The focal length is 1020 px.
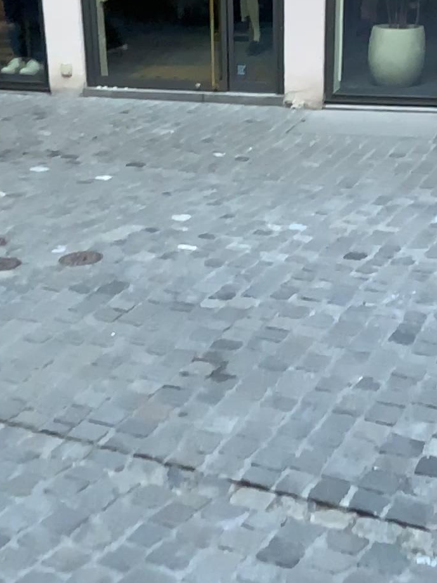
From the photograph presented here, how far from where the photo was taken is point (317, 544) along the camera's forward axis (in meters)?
2.25

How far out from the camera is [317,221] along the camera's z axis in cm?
451

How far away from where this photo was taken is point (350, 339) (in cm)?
329

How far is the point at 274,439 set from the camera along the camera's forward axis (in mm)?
2721

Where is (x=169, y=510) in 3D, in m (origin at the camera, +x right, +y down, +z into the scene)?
(-0.12, 0.52, 2.41)

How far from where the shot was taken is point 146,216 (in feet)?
15.0

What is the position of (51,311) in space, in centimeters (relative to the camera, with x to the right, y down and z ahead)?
(-59, 7, 357)

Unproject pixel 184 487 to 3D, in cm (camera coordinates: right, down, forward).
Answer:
(-9, 49, 251)

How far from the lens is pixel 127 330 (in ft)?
11.2

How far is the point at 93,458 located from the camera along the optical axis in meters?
2.65

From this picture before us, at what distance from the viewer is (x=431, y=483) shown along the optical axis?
2492 mm

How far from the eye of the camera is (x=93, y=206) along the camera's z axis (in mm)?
4723
